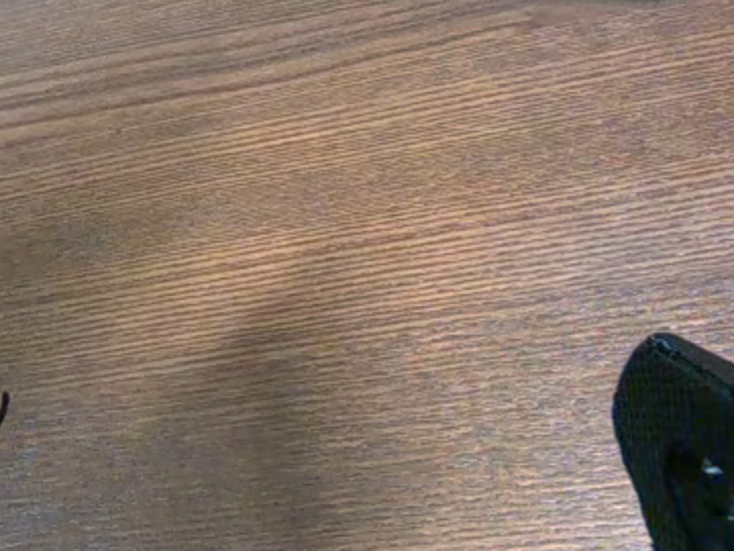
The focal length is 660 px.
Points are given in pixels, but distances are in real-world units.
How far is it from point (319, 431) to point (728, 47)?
0.631ft

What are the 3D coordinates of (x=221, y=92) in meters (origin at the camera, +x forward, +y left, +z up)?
(0.250, 0.057, 0.071)

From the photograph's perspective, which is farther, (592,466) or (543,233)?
(543,233)

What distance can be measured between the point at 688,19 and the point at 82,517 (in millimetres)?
264

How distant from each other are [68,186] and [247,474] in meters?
0.128

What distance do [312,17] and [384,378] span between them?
15.0 cm

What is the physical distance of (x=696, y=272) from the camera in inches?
8.21

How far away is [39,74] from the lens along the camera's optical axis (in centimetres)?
26.2

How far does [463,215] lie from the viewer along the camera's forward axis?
222mm

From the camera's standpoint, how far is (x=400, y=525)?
0.607ft

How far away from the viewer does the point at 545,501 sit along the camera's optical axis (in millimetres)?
186

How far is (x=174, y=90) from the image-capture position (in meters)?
0.253

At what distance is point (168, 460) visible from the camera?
19.6 centimetres

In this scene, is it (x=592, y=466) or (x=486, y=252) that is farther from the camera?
(x=486, y=252)

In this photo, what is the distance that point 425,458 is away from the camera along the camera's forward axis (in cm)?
19.2

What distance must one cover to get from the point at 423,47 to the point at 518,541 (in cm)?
17.2

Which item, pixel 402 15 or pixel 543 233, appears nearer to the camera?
pixel 543 233

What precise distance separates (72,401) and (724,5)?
0.870 ft

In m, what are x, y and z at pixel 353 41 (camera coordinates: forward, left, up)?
(0.255, 0.006, 0.091)

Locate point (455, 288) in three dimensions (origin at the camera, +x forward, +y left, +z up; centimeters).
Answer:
(21.2, -2.7, -0.4)

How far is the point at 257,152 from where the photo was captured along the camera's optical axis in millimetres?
238
